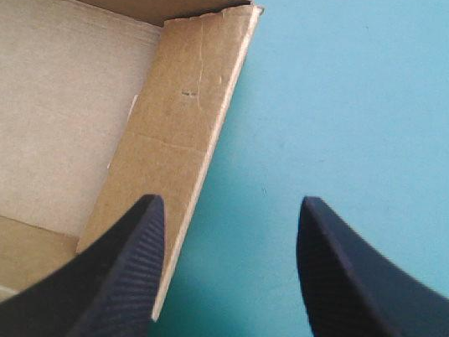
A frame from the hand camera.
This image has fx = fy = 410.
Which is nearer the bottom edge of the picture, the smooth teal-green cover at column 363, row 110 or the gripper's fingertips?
The gripper's fingertips.
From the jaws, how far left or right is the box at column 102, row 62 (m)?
0.099 m left.
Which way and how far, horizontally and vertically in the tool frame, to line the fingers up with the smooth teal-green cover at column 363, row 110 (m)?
0.106 m right, 0.039 m down.
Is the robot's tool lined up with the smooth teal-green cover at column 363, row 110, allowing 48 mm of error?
No.
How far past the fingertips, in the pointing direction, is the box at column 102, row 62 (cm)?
Approx. 21.4 cm.
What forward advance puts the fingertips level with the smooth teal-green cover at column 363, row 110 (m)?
Approx. 0.208 m.
